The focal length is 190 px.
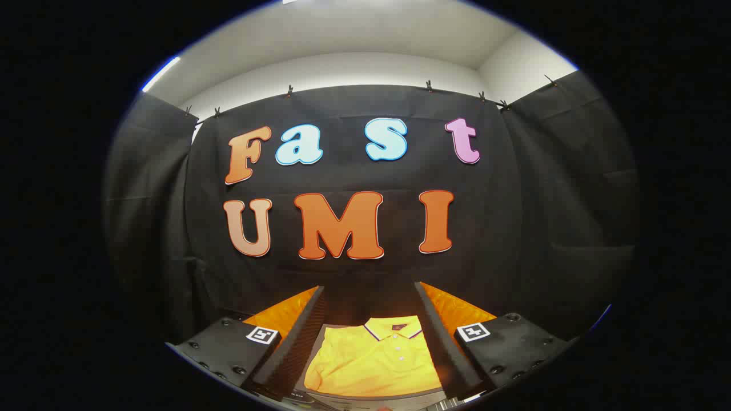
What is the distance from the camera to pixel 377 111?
0.781m

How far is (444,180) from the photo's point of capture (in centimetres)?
76.5

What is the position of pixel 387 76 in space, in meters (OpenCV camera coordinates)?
(0.101, -0.921, 0.813)

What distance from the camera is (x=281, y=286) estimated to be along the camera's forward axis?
78.1 cm

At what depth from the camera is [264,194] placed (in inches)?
30.07

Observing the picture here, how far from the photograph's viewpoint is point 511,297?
2.454 ft

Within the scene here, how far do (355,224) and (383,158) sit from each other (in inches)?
13.28

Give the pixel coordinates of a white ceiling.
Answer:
(365, 34)

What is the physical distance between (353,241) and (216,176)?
87.6cm

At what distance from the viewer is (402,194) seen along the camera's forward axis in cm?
76.3

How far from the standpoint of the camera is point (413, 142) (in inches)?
30.34

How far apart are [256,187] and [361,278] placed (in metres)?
0.688

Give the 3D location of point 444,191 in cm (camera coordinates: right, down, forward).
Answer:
(32.2, -10.7, 76.4)

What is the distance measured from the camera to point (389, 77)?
0.813 meters

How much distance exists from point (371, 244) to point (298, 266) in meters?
0.351
